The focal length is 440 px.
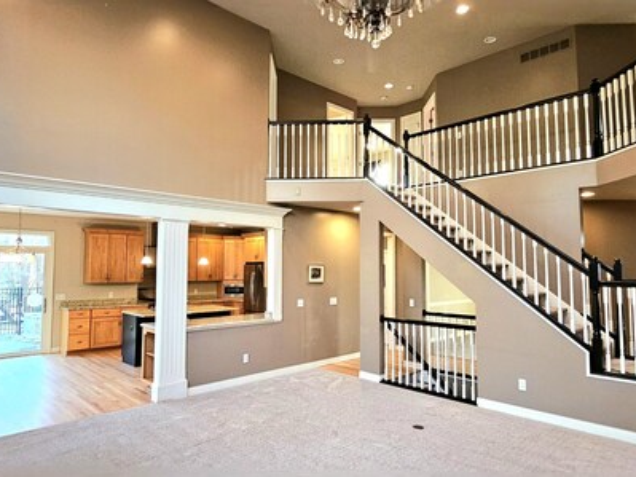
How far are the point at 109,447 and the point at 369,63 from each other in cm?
699

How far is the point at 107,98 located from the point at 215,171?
1.60 m

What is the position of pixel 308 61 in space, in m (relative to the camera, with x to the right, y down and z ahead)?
(-0.18, -3.18, 7.89)

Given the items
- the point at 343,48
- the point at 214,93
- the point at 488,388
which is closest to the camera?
the point at 488,388

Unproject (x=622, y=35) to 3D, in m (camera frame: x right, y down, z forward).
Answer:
(4.45, -2.96, 6.51)

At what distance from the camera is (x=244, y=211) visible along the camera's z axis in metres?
6.32

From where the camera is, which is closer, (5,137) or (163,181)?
(5,137)

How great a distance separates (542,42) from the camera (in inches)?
273

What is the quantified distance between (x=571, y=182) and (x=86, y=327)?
8.49m

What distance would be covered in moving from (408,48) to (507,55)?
64.9 inches

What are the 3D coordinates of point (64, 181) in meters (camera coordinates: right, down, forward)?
(-2.69, -0.61, 4.59)

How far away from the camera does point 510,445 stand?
402 cm

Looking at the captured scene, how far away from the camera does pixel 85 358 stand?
7.88 m

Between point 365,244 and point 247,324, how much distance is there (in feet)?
6.71

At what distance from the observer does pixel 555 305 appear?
531 cm

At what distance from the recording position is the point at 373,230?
633cm

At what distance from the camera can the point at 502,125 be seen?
6124 millimetres

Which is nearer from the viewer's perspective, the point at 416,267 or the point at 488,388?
the point at 488,388

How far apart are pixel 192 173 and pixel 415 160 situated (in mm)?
3098

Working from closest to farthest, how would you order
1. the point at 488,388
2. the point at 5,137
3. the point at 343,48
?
the point at 5,137, the point at 488,388, the point at 343,48

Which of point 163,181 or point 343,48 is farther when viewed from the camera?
point 343,48

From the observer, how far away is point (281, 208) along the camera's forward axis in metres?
6.73

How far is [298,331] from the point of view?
6.96 metres
